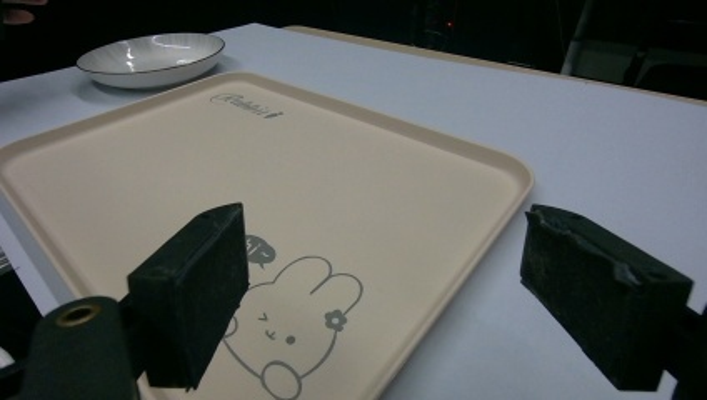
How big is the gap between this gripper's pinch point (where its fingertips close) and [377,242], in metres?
0.114

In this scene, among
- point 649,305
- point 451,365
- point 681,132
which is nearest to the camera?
point 649,305

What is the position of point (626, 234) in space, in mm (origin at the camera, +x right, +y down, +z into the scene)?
(171, 21, 224)

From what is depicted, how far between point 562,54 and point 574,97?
1.136 metres

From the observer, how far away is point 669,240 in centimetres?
21.8

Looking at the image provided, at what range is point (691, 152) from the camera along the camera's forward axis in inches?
11.61

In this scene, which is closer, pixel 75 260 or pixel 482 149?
pixel 75 260

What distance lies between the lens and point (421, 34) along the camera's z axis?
51.98 inches

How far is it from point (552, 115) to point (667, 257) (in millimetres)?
189

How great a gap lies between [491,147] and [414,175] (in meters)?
0.066

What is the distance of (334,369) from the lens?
16.3cm

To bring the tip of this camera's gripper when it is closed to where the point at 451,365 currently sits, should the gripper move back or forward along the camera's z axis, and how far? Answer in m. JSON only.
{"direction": "forward", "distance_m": 0.050}

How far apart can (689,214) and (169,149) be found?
399mm

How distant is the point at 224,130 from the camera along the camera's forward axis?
0.348 metres

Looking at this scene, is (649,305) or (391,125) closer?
(649,305)

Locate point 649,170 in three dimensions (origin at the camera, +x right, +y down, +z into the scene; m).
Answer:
(0.229, -0.023, 0.276)

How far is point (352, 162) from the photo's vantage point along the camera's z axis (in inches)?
11.71

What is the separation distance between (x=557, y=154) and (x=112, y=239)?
1.118 feet

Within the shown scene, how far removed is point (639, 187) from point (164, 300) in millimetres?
313

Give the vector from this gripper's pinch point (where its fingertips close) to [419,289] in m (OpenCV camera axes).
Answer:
(0.027, 0.040, 0.083)

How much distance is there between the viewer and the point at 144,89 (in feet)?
1.463

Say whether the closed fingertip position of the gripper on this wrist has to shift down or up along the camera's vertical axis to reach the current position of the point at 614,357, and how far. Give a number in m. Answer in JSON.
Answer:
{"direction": "down", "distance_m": 0.022}

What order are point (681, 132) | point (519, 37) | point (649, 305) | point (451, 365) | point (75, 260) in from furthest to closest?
point (519, 37) > point (681, 132) > point (75, 260) > point (451, 365) > point (649, 305)

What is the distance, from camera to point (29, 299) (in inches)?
7.73

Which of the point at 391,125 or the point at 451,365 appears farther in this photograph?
the point at 391,125

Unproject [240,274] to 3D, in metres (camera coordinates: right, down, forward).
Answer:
(-0.028, 0.018, 0.090)

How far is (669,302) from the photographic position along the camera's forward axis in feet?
0.209
